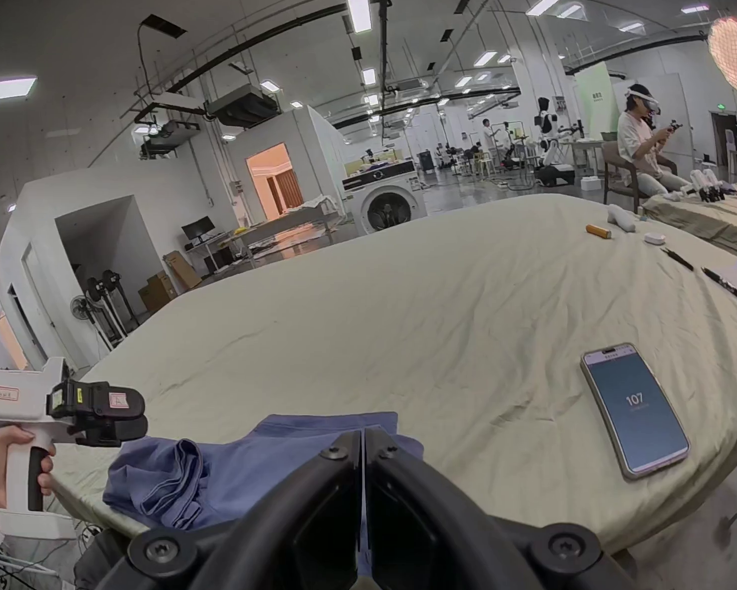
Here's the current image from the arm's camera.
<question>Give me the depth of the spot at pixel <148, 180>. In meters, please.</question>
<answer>4.539 m.</answer>
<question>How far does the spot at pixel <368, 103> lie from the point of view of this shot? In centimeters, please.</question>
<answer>722.1 cm.</answer>
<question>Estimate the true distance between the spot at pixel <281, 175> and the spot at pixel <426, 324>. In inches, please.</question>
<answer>304.9 in.</answer>
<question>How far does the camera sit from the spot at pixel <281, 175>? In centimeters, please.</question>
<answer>701.3 cm.</answer>
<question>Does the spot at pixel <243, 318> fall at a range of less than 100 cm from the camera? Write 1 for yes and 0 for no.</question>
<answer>1</answer>
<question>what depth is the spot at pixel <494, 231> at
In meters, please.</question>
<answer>0.737 m.</answer>
